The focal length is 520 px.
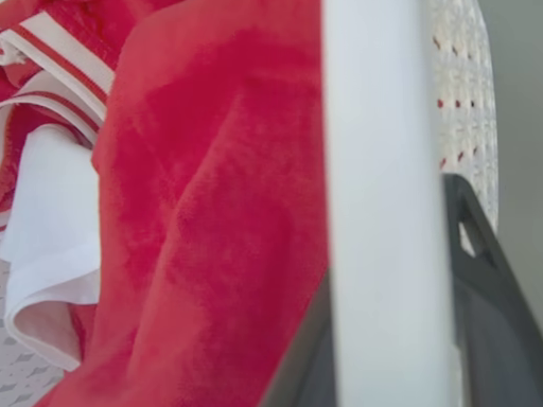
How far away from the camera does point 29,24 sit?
21.0 cm

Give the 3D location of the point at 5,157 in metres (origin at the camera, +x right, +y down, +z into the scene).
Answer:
(-0.108, -0.020, 0.244)

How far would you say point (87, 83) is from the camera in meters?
0.208

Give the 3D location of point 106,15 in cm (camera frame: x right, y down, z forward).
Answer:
(-6.1, -7.2, 20.8)

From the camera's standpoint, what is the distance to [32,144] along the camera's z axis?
0.227 m

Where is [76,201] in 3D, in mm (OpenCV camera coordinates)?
(-69, -1, 211)

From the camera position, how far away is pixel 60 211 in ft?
0.701

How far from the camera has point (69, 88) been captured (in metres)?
0.214

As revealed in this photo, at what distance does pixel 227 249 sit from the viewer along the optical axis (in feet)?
0.435

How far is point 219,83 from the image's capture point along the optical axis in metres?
0.142

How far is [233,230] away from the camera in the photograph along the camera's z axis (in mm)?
133

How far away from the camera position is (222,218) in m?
0.133
